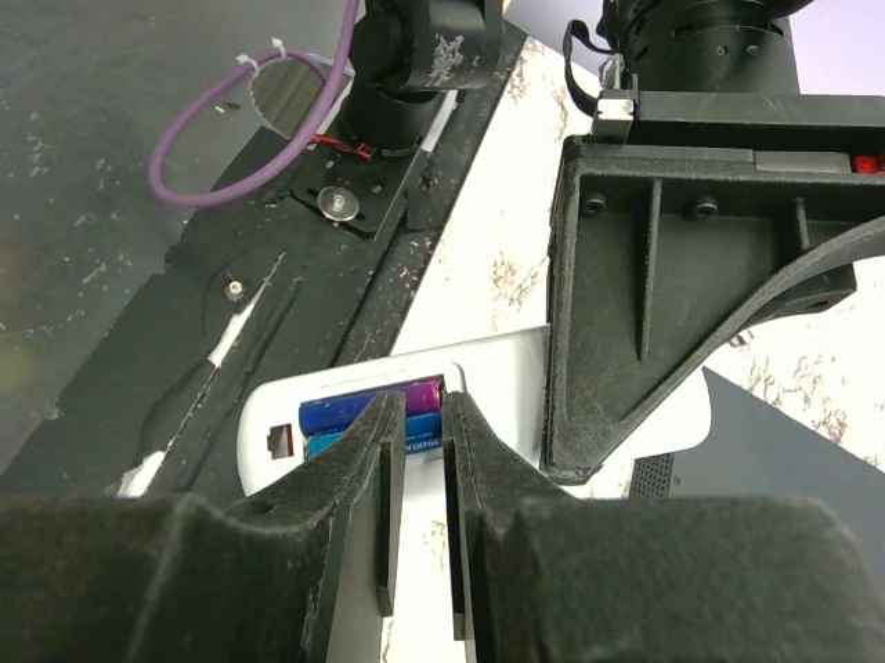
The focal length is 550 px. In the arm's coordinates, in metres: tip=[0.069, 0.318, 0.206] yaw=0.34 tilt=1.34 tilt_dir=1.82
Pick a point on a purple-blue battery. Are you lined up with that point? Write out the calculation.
Purple-blue battery: at (327, 415)
Going straight down, the gripper lands at: (420, 409)
Error right in the image ≈ -0.023 m
Error up in the image ≈ 0.000 m
Image right, in the arm's axes = (cos(yaw), sin(yaw)) = (cos(0.34), sin(0.34)) = (0.943, 0.333)
Image up, in the arm's axes = (-sin(yaw), cos(yaw)) = (-0.333, 0.943)
Move = error right × image right + error up × image up = -0.023 × (0.943, 0.333) + 0.000 × (-0.333, 0.943) = (-0.022, -0.008) m
New position = tip + move = (0.069, 0.318) + (-0.022, -0.008) = (0.047, 0.310) m
Distance to move = √((-0.022)² + (-0.008)²) = 0.023 m
Lined up (within 0.02 m)? 0.023 ≥ 0.02, so no
